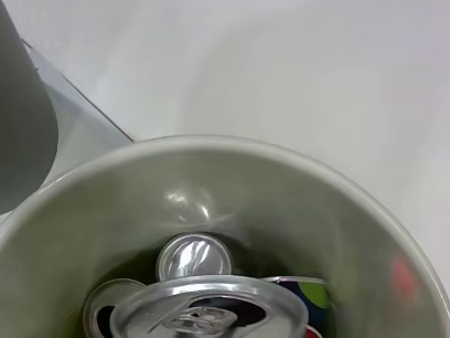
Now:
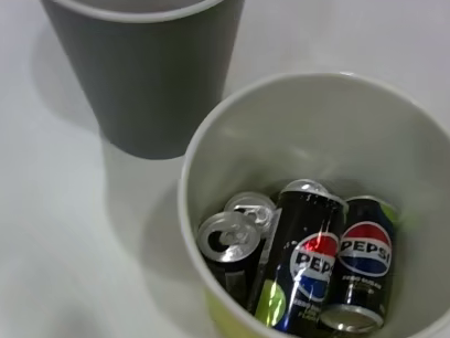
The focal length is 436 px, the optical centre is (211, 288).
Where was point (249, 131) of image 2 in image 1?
[63, 249]
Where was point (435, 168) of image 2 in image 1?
[362, 245]
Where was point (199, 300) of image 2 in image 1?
out of view
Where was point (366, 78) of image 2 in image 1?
[210, 144]
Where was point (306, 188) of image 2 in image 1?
[193, 247]
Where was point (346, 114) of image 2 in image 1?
[204, 181]
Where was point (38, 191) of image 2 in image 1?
out of view
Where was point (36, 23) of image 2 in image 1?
out of view
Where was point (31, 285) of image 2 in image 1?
out of view
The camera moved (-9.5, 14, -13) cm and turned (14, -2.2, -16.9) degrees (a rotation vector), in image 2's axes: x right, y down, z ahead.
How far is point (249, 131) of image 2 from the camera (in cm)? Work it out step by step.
In image 1: (63, 249)
Lens distortion: small
Corrected for the turn = (63, 249) rotated by (-14, 2.2, 16.9) degrees = (84, 316)
Shift in y = 316 - 131 = 185 px
Pixels from centre = 316 - 288 = 28 px
Depth = (focal length * move down - pixels from centre * move ahead) / shift = (436 * 14 - 28 * (-13)) / 185 = (6104 - (-364)) / 185 = 6468 / 185 = 35.0 cm
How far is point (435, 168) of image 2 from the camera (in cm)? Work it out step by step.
In image 1: (362, 245)
Lens distortion: small
Corrected for the turn = (362, 245) rotated by (-14, 2.2, 16.9) degrees = (374, 401)
Shift in y = 401 - 168 = 233 px
Pixels from centre = 401 - 288 = 113 px
Depth = (focal length * move down - pixels from centre * move ahead) / shift = (436 * 14 - 113 * (-13)) / 233 = (6104 - (-1469)) / 233 = 7573 / 233 = 32.5 cm
